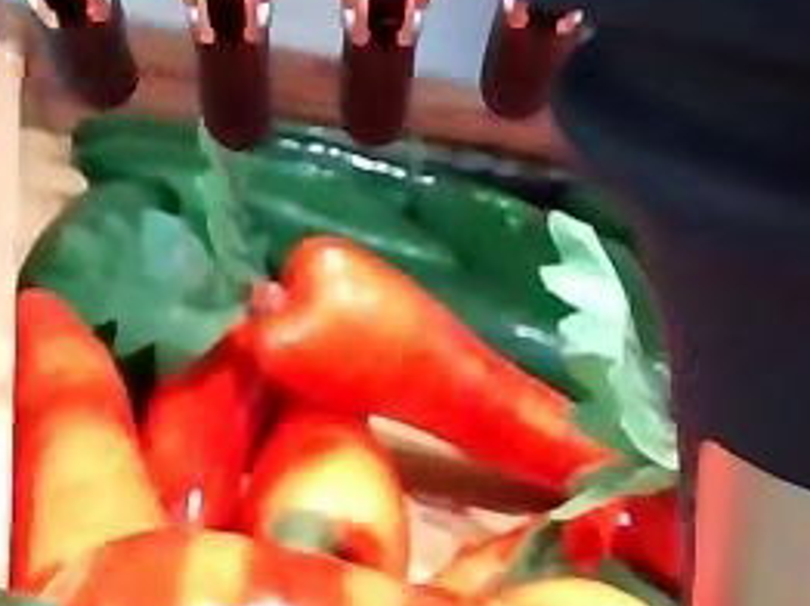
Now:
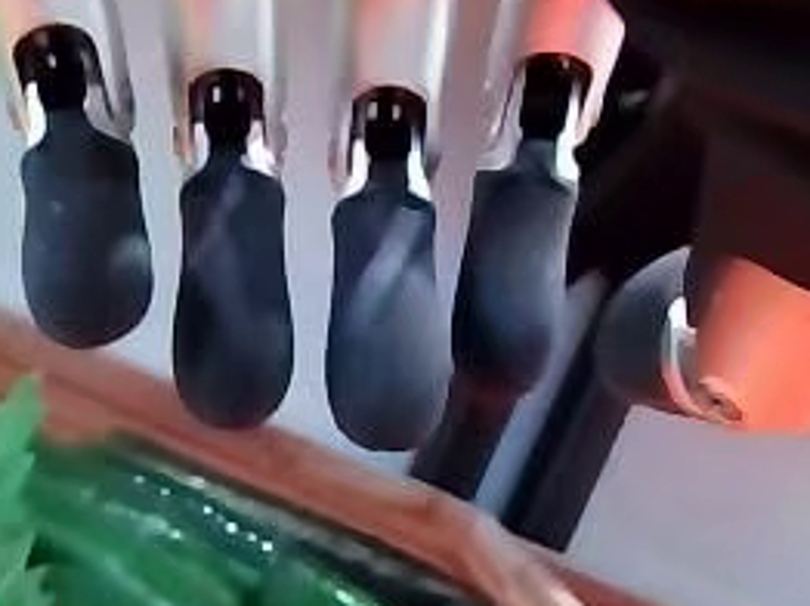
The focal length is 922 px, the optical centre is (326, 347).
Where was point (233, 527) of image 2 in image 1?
[366, 161]
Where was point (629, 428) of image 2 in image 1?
out of view
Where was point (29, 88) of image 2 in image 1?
moved
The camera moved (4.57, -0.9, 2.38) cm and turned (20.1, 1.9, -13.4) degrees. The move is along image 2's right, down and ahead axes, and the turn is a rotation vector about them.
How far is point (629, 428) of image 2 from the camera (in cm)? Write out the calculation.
In image 1: out of view, so can't triangulate
Depth: about 70.8 cm
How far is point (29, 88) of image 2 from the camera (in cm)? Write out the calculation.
In image 1: it moved, so can't triangulate
Depth: about 12.8 cm
